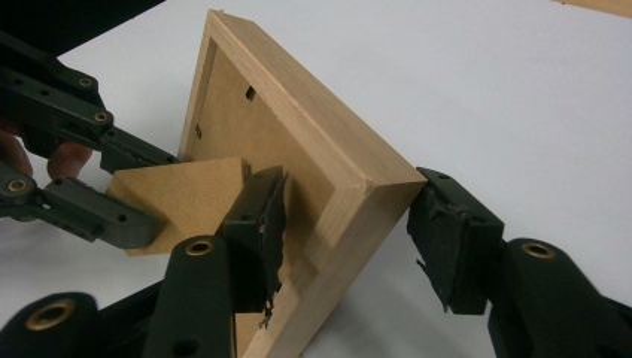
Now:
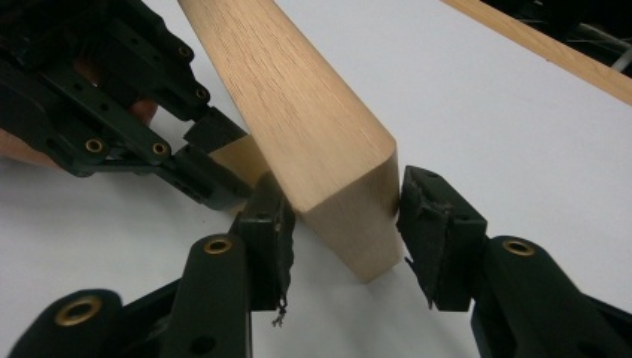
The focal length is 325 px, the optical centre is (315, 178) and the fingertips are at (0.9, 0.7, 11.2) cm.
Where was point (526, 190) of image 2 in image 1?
[539, 175]
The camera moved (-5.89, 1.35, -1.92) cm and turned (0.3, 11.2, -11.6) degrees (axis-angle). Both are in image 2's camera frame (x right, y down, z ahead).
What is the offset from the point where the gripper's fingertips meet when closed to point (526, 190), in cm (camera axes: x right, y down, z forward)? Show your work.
Same point in image 1: (539, 175)
Lens distortion: small
With the camera's turn undone = (539, 175) rotated by (-0.3, -11.2, 11.6) degrees = (452, 211)
Parallax in x = 452 − 526 = -74 px
Pixels from centre = 452 − 315 = 137 px
Depth = (focal length × move right − pixels from centre × move ahead) ÷ parallax = (325 × (-5.89) − 137 × (-1.92)) ÷ (-74) = (-1914.25 − (-263.04)) ÷ (-74) = -1651.21 ÷ (-74) = 22.3 cm
Right of the camera = (x − centre x) × depth ÷ focal length = (526 − 315) × 22.3 ÷ 325 = 14.5 cm
Down from the camera = (y − centre y) × depth ÷ focal length = (190 − 178) × 22.3 ÷ 325 = 0.8 cm
Offset = (right, down, depth) − fingertips = (14.5, 0.8, 22.3) − (0.9, 0.7, 11.2) = (13.6, 0.1, 11.1) cm
Between the fingers? no
